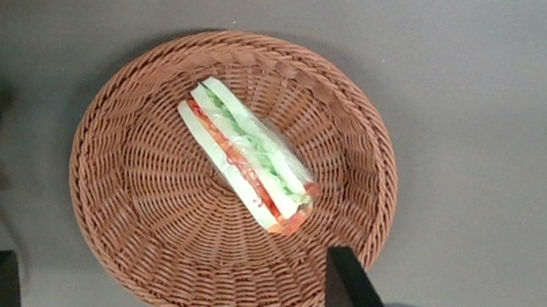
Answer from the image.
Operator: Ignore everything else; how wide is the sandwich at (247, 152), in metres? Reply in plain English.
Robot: The estimated width of the sandwich at (247, 152) is 0.056 metres.
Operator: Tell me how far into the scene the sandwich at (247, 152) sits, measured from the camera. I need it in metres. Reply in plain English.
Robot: The camera sees the sandwich at (247, 152) at a depth of 0.415 metres.
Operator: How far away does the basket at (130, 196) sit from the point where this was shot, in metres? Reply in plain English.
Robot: Looking through the camera, the basket at (130, 196) is about 0.523 metres away.
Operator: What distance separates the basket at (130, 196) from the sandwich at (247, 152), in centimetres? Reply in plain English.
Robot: distance from the basket at (130, 196) to the sandwich at (247, 152) is roughly 16.8 centimetres
